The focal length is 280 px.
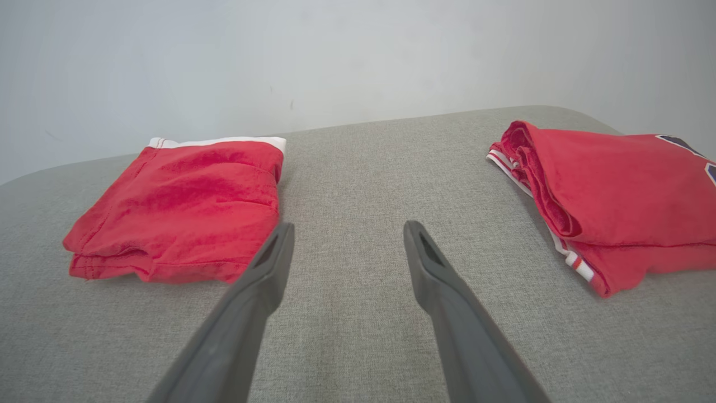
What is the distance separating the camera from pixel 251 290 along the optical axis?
0.076 meters

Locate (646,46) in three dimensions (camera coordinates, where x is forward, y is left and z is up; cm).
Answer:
(49.7, -56.1, 34.4)

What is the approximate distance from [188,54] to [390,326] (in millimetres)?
622

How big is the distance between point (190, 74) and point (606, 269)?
69.3cm

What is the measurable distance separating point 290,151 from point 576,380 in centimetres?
34.6

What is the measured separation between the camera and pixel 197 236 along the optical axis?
0.616 ft

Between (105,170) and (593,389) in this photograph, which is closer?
(593,389)

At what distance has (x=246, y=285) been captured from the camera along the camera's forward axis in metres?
0.077

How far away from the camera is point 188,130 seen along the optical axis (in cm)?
60.1

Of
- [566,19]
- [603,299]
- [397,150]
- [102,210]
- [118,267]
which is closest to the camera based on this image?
[603,299]

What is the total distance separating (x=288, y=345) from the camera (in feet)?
0.552

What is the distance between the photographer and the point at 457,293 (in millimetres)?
76

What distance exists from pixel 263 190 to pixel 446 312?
0.201 meters

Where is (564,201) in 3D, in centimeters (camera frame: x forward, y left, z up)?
(18.9, -14.4, 1.5)

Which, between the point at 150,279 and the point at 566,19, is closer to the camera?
the point at 150,279

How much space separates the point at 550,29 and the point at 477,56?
0.135 m

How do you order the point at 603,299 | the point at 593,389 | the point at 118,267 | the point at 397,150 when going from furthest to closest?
the point at 397,150, the point at 118,267, the point at 603,299, the point at 593,389

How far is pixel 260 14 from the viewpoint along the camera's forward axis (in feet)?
1.566

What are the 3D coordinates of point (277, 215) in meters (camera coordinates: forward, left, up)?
(0.230, 0.068, 0.006)

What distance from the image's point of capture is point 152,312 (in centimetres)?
19.3

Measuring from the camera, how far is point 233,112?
579 millimetres

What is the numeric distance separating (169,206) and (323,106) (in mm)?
427
